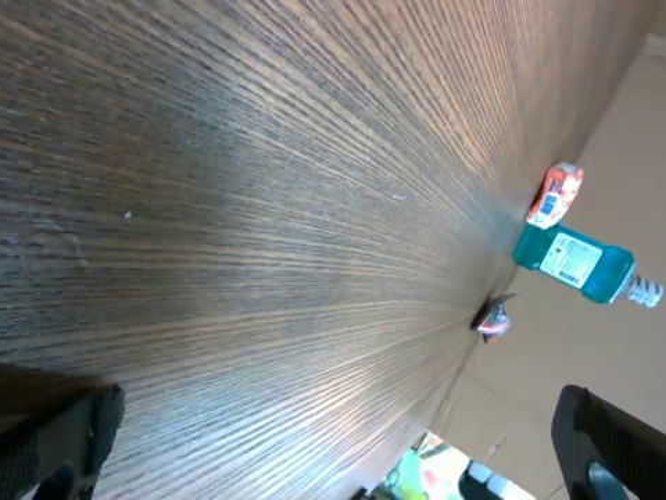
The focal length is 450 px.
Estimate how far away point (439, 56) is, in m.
0.155
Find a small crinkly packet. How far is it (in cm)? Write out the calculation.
Position in the image: (561, 185)
Edges: (541, 227), (570, 164)
Apparent size = √((570 - 541)² + (227 - 164)²) = 69 px
Actual size ≈ 7.7 cm
Depth = focal length · actual size / apparent size = 450 · 7.7 / 69 = 50.2 cm
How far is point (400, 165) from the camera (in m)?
0.171
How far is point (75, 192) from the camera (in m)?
0.072
